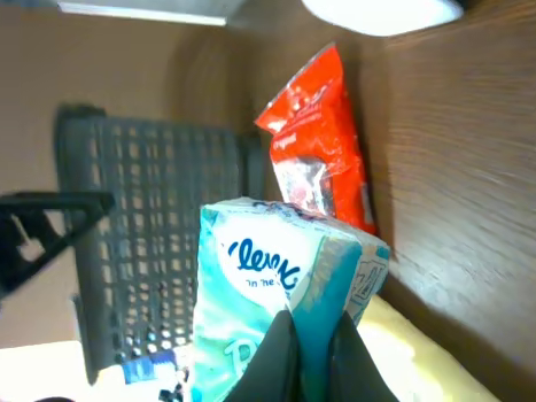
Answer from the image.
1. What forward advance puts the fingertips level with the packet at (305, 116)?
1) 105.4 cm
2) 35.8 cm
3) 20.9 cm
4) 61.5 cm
3
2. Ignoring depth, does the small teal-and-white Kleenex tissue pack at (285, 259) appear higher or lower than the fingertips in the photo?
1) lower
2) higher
2
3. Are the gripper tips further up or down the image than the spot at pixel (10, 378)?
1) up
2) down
1
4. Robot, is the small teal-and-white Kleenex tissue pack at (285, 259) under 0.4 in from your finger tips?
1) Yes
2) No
2
